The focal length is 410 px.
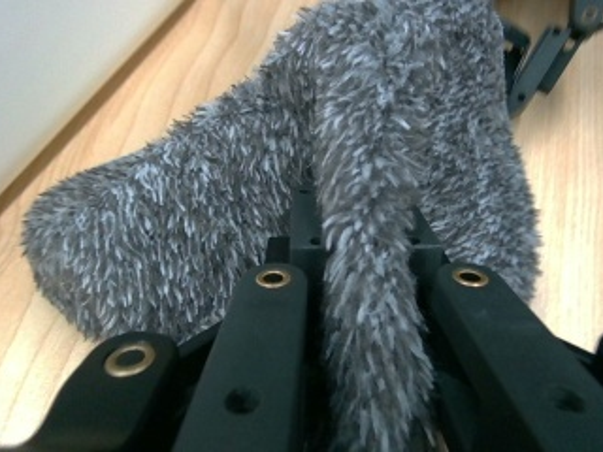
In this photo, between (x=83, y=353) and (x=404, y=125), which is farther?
(x=83, y=353)

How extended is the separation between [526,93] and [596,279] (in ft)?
0.262

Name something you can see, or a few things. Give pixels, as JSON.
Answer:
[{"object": "fuzzy grey cloth", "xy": [315, 177]}]

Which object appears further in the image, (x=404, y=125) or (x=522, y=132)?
(x=522, y=132)

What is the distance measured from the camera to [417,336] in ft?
0.240

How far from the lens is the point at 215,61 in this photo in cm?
21.8

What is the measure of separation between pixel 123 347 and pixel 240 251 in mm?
65

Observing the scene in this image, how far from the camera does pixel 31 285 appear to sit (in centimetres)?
15.9

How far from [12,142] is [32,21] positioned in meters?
0.048

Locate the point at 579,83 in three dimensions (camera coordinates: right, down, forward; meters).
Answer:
(0.140, -0.072, 0.199)

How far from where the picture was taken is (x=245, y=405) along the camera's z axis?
0.054 metres

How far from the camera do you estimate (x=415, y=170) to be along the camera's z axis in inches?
3.70

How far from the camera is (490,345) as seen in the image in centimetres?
5.9

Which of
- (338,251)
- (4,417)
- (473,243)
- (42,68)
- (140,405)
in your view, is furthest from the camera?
(42,68)

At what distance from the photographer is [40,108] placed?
0.582 feet

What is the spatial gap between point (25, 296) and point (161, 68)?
12.8 centimetres

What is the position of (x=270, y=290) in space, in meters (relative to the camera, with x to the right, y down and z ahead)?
(-0.006, 0.012, 0.074)

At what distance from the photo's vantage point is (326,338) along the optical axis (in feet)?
0.255
